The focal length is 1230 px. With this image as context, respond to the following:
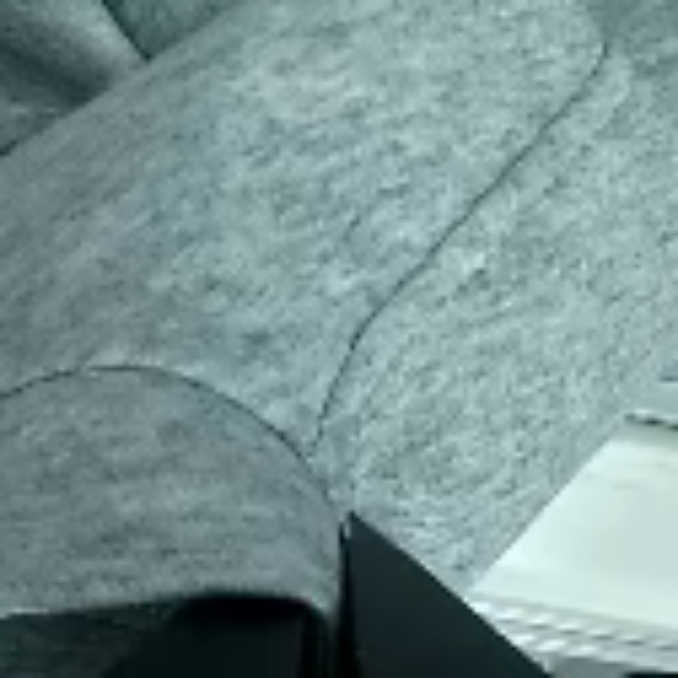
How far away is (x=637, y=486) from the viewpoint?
1.381 feet

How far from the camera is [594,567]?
43.3cm

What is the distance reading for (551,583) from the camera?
0.43 meters

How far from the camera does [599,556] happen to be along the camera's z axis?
16.97 inches

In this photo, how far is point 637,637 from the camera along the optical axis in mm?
440

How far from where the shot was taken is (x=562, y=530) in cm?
42.7

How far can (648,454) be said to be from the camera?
416 millimetres

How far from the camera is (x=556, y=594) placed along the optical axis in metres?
0.44

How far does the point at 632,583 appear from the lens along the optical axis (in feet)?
1.43
